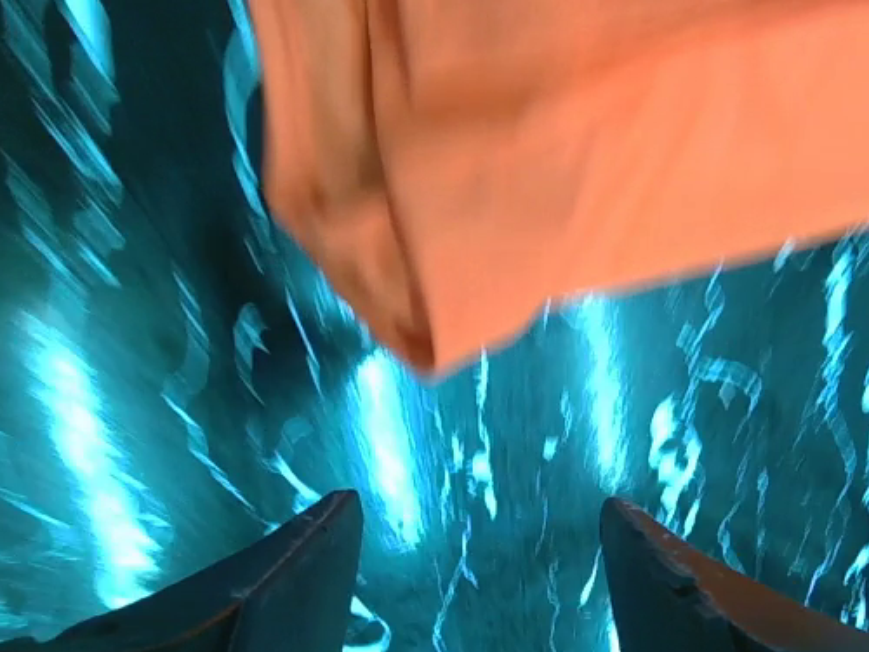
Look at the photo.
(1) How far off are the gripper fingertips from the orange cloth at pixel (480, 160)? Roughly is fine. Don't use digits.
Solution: twelve centimetres
